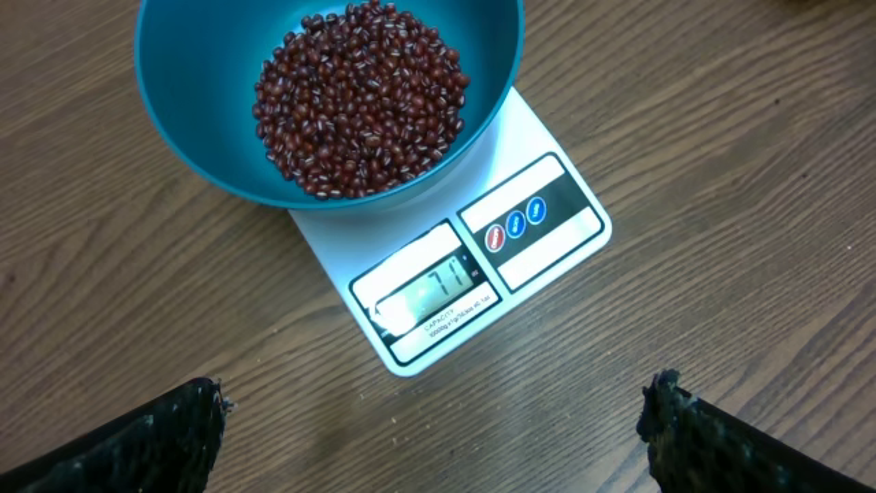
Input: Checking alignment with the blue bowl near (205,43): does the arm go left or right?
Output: Left.
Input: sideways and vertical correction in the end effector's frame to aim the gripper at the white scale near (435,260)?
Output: 0.2 centimetres left, 4.4 centimetres down.
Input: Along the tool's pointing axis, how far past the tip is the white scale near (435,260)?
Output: 15.0 centimetres.
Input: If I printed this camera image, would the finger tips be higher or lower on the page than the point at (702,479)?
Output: Higher.
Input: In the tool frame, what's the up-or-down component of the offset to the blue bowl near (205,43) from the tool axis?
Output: 6.7 centimetres up.
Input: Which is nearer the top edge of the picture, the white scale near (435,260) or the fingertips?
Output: The white scale near (435,260).
